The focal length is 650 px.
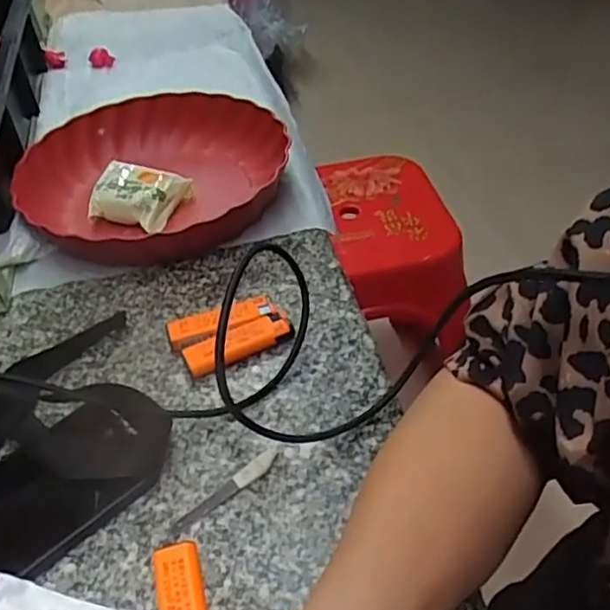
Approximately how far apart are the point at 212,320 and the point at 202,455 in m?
0.107

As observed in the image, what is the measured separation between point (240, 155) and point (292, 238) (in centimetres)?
15.0

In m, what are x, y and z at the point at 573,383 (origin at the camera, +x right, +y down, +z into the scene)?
(0.120, 0.035, 0.288)

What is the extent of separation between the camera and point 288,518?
36.9 centimetres

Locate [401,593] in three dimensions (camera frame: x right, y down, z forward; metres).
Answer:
(0.040, 0.121, 0.270)

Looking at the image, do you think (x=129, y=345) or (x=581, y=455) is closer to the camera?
(x=581, y=455)

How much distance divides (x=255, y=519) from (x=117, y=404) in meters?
0.115

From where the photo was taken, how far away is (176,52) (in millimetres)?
937

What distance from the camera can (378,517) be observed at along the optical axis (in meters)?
0.294

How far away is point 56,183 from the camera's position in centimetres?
63.5

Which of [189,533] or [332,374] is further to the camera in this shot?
[332,374]

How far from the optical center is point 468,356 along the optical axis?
37.3 cm

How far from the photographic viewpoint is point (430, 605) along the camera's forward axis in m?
0.279

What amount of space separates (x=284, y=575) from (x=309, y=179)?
16.15 inches

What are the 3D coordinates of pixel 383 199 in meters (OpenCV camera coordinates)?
(0.125, -0.167, 1.024)

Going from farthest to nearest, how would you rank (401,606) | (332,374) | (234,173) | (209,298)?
(234,173) → (209,298) → (332,374) → (401,606)

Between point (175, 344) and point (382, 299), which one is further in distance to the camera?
point (382, 299)

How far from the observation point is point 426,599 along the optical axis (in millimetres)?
276

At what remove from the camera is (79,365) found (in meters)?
0.471

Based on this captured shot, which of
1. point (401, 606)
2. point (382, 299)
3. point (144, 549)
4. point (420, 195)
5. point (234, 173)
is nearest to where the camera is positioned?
point (401, 606)

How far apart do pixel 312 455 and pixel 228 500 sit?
2.26 inches

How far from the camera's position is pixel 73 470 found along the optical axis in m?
0.380

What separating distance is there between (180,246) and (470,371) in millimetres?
263
